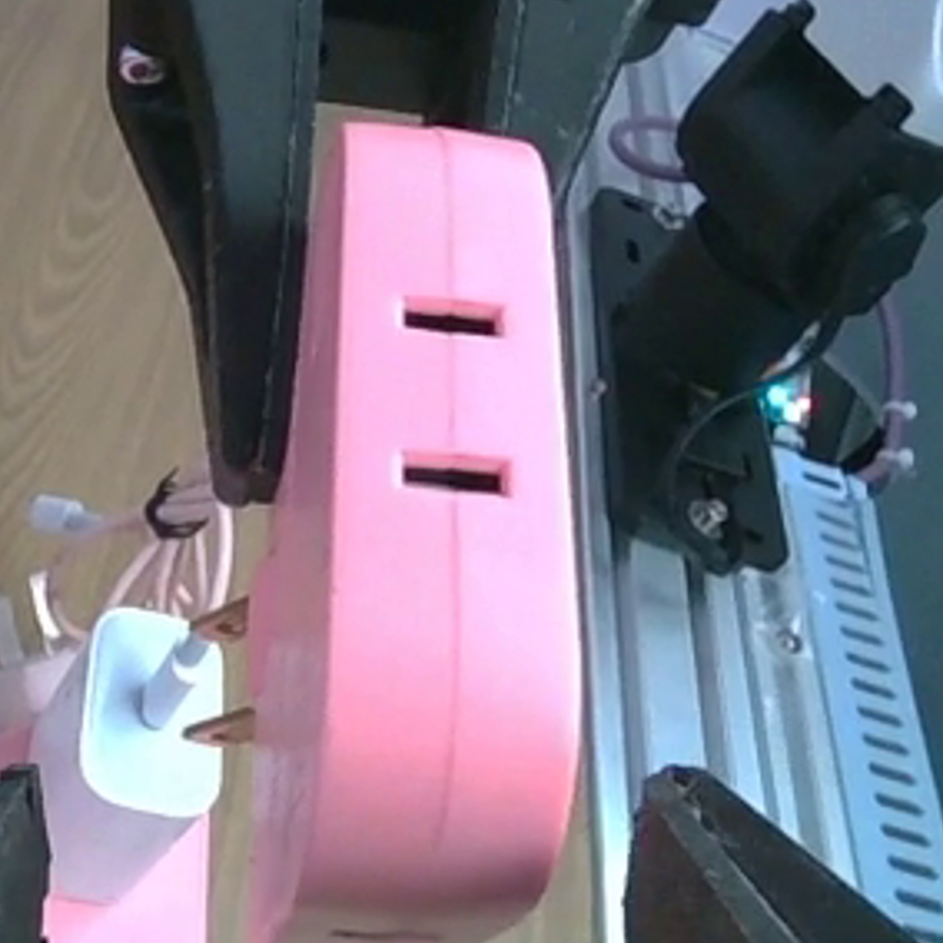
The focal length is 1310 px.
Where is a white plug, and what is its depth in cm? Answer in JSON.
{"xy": [124, 788], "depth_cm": 23.3}
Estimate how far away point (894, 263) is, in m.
0.442
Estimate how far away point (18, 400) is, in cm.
40.8
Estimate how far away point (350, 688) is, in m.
0.081
